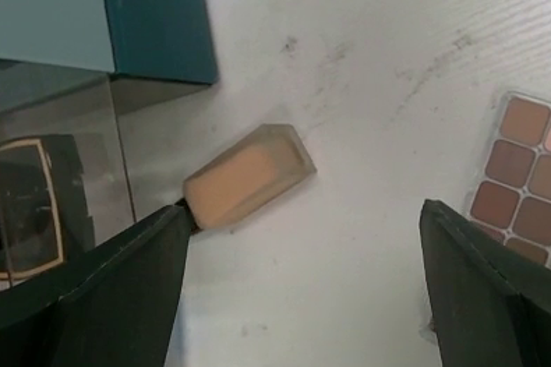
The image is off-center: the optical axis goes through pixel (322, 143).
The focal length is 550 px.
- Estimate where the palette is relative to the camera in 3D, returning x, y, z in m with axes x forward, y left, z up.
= (0.254, -0.102, -0.015)
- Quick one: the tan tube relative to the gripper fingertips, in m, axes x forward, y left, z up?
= (0.144, 0.034, 0.003)
